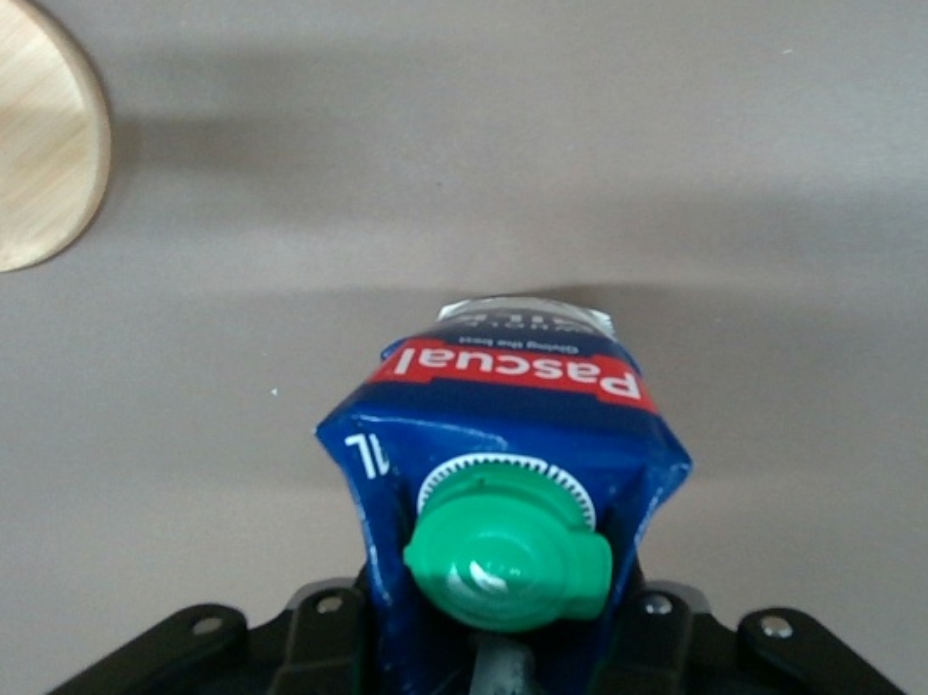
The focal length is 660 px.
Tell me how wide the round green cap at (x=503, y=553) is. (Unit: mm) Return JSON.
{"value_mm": 35}
